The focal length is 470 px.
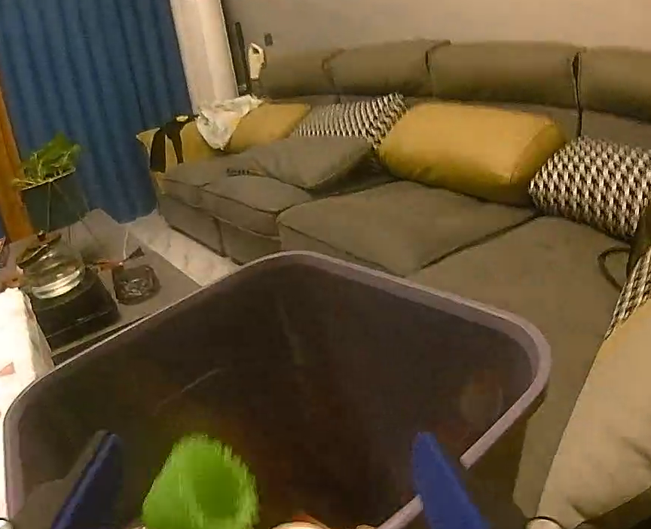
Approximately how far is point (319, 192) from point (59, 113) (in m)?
2.152

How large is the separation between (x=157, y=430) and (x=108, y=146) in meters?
3.109

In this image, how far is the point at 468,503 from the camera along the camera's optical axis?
7.9 cm

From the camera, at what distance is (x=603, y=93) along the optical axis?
1215 millimetres

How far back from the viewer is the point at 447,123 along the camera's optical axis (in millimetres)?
1532

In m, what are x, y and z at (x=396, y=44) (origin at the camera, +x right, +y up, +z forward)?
(0.343, 0.998, 1.936)

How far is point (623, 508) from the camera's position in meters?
0.288

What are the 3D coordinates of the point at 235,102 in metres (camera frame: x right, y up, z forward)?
(-0.495, 0.949, 2.551)

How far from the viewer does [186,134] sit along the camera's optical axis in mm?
2577

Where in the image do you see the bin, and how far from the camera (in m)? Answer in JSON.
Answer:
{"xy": [487, 311], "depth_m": 0.206}

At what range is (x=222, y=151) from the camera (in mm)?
2564

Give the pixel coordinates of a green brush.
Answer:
(203, 499)

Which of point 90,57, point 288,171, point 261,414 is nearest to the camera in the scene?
point 261,414

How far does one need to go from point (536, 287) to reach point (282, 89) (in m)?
2.145

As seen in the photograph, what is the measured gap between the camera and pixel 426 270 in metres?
1.009

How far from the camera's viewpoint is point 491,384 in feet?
0.686

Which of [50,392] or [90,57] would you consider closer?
[50,392]

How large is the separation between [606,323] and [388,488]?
0.597 metres

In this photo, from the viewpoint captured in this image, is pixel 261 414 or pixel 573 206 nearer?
pixel 261 414
